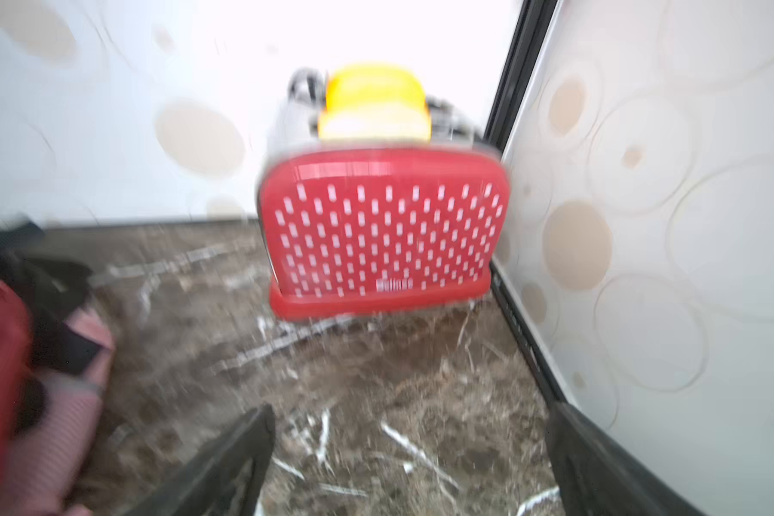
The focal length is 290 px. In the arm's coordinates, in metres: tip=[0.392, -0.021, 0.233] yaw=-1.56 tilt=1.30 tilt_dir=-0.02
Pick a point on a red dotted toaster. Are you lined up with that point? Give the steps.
Red dotted toaster: at (384, 228)
Where the gripper would land, going straight down: below the image
Error right in the image ≈ -0.020 m
Error up in the image ≈ 0.185 m
Image right, in the arm's axes = (cos(yaw), sin(yaw)) = (cos(-1.56), sin(-1.56)) = (0.011, -1.000)
Image up, in the arm's axes = (-sin(yaw), cos(yaw)) = (1.000, 0.011)
Move = error right · image right + error up · image up = -0.020 · (0.011, -1.000) + 0.185 · (1.000, 0.011) = (0.185, 0.022) m
Goal = tip + move = (0.392, -0.021) + (0.185, 0.022) = (0.577, 0.001) m
Length of the move = √(0.185² + 0.022²) = 0.186 m
Lined up (within 0.02 m)? 0.186 ≥ 0.02, so no
